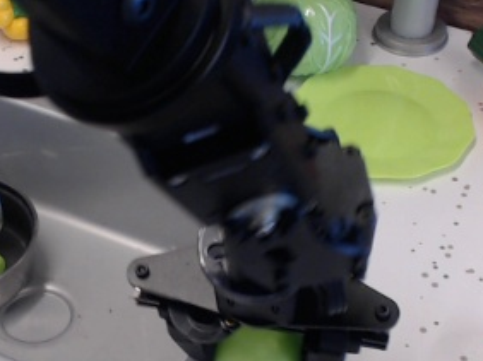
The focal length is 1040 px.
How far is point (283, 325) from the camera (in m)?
0.38
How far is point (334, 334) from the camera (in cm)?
39.4
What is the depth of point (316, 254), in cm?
30.8
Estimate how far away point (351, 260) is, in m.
0.32
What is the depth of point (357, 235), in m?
0.32
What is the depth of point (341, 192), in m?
0.31
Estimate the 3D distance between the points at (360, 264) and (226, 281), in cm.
4.5
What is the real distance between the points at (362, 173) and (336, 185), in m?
0.009
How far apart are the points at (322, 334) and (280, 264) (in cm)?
9.3
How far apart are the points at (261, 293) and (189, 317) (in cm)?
6.7
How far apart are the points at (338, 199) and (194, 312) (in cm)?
10.9
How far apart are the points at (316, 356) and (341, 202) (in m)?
0.10
